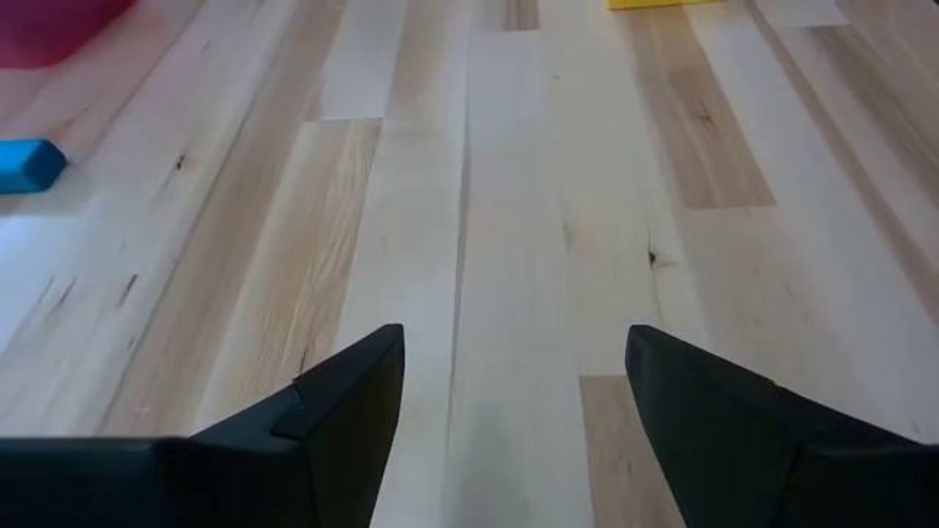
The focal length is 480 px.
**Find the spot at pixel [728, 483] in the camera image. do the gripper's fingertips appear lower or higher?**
The gripper's fingertips are higher in the camera image.

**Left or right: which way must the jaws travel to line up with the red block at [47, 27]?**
My answer: left.

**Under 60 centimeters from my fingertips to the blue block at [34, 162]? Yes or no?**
Yes

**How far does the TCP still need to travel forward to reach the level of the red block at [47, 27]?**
Looks like 9.4 inches.

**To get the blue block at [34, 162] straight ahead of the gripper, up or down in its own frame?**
Move the gripper up.

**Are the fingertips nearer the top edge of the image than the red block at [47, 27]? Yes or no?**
No.

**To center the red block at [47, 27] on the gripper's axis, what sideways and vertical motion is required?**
Move 11.1 inches to the left and 3.8 inches up.

